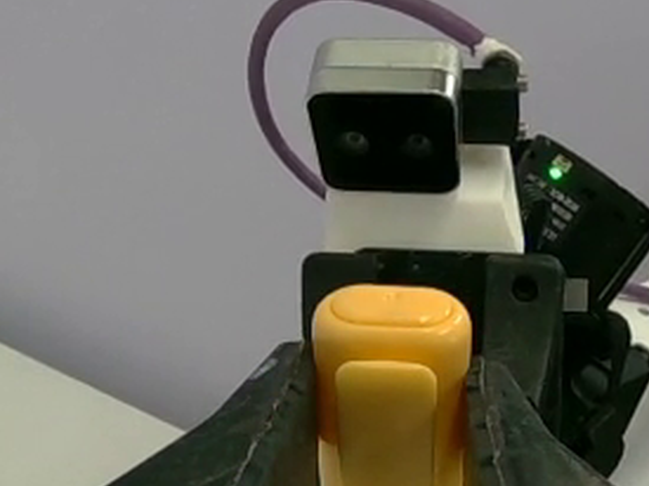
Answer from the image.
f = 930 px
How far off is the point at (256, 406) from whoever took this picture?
117 millimeters
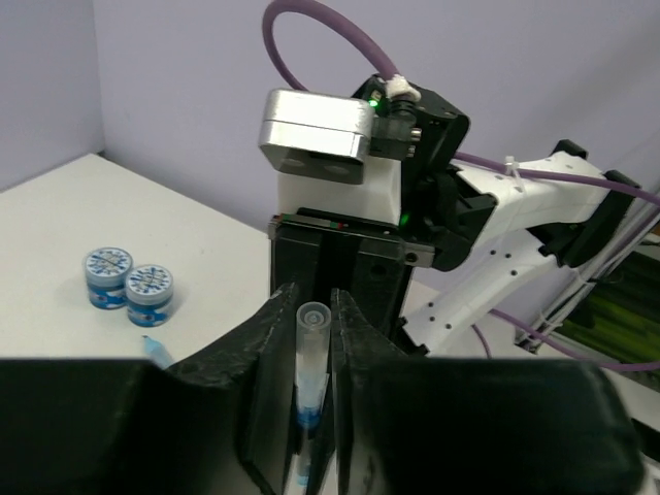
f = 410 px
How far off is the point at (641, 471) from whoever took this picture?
29 millimeters
